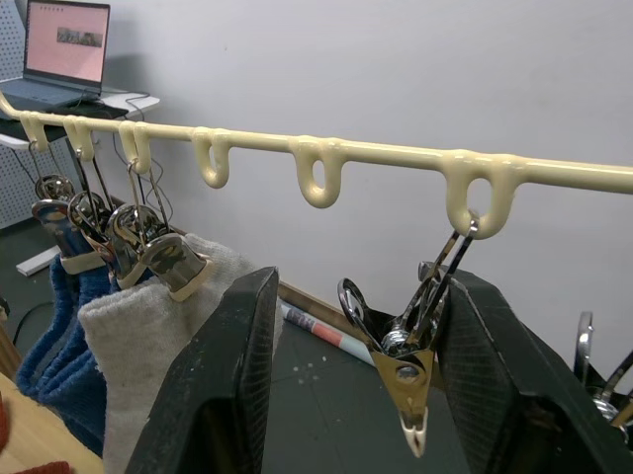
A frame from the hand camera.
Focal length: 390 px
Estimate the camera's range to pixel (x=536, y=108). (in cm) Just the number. 67.1
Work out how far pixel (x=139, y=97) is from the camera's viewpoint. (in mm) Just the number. 1026
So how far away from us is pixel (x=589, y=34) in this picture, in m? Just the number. 0.591
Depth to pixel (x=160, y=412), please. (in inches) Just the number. 2.3
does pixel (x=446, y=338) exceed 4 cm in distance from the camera yes
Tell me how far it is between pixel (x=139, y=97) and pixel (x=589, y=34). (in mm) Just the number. 999
